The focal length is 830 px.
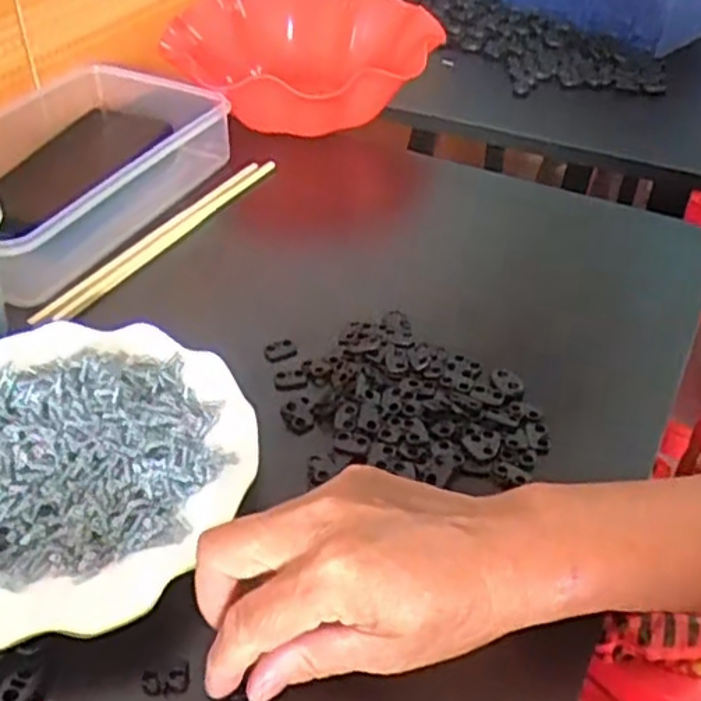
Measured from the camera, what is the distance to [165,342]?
17.90 inches

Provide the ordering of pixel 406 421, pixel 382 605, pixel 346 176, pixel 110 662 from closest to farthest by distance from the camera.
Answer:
pixel 382 605 → pixel 110 662 → pixel 406 421 → pixel 346 176

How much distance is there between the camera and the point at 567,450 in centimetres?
45.5

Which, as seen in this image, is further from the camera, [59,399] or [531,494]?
[59,399]

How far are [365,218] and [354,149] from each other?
74 millimetres

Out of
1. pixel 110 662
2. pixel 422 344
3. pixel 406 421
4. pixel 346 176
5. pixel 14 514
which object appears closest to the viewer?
pixel 110 662

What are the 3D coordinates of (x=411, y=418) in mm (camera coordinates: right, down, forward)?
(32, 36, 433)

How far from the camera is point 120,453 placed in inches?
15.25

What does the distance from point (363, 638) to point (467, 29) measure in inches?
28.49

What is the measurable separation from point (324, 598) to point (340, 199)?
0.43 meters

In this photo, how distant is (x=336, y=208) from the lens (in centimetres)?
66.3

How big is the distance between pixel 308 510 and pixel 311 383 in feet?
0.53

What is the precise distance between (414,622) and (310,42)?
0.60 meters

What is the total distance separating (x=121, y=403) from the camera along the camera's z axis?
15.96 inches

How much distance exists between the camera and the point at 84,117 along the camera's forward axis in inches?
27.43

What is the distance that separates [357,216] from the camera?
2.172ft

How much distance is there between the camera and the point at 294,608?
0.967 feet

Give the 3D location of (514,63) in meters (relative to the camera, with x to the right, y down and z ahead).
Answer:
(0.163, -0.284, 0.818)

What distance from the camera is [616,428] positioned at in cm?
44.3

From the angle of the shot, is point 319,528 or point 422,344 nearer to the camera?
point 319,528

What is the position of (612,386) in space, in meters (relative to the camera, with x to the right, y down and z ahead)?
(0.137, 0.019, 0.434)

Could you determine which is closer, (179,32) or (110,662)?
(110,662)

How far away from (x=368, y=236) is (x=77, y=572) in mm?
365
